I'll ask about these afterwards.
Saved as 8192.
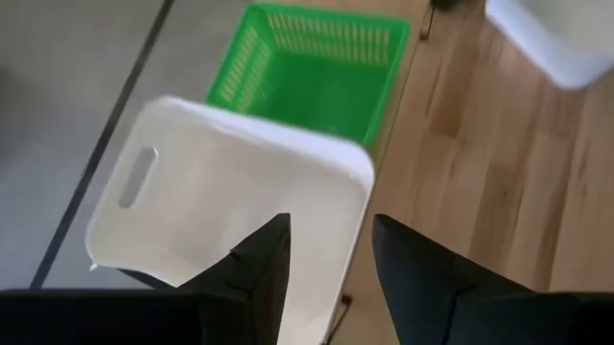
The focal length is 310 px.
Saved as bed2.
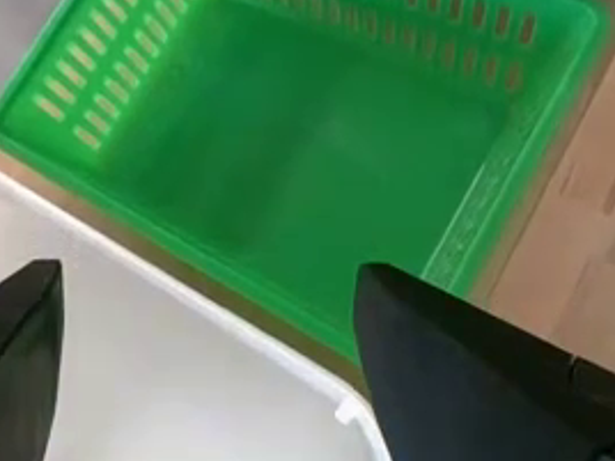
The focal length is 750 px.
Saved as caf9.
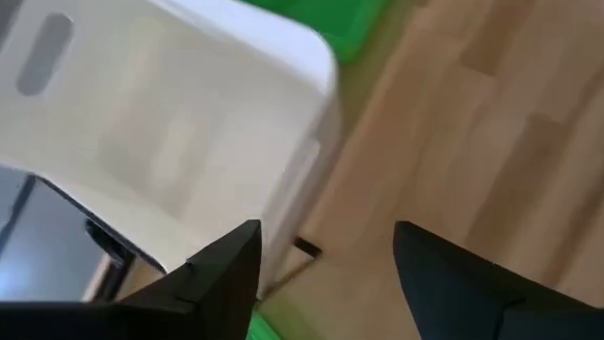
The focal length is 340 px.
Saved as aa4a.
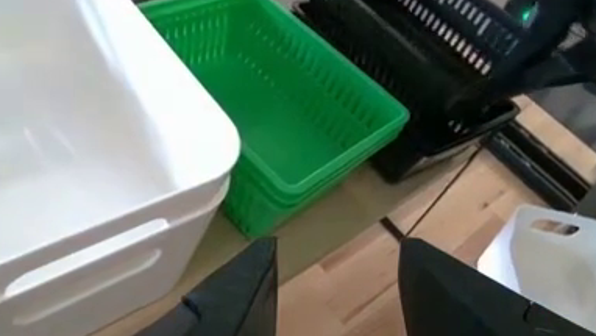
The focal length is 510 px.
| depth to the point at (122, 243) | 0.187 m |
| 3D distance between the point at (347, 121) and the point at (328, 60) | 0.044 m |
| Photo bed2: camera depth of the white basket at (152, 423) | 0.254 m |
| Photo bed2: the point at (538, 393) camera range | 0.074 m |
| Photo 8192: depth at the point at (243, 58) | 0.306 m |
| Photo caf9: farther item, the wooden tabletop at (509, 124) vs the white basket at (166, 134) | the wooden tabletop |
